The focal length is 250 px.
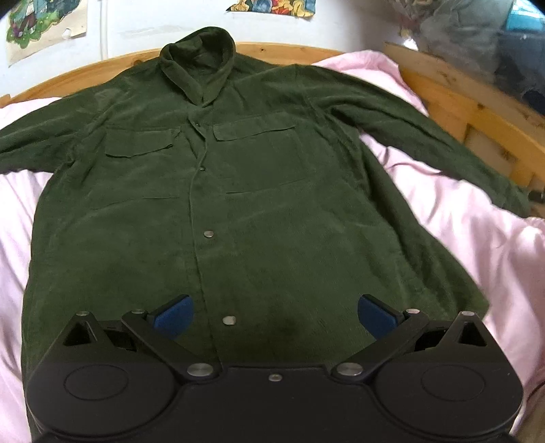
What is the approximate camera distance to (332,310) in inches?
9.13

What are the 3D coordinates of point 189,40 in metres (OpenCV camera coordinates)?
(-0.181, -0.406, 0.403)

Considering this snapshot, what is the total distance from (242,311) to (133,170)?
28.0 centimetres

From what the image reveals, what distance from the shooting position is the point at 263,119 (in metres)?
0.442

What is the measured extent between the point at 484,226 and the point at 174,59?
63.0 centimetres

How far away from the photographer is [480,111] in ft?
1.225

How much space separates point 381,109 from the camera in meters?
0.410

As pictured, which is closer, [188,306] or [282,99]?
[188,306]

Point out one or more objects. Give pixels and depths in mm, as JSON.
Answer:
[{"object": "pink bedsheet", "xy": [477, 245], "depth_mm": 281}, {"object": "dark green corduroy shirt", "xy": [258, 211], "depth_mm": 329}]

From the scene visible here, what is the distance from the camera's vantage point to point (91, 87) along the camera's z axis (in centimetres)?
36.6

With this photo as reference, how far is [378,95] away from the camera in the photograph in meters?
0.438

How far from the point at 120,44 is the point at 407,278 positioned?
727 mm

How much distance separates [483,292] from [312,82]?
0.485 meters

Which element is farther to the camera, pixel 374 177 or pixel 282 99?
pixel 282 99

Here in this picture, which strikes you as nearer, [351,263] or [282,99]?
[351,263]

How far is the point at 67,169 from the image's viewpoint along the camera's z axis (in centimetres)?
29.4

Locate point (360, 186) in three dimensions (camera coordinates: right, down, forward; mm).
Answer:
(123, -74, 369)

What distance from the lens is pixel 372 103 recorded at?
417 mm
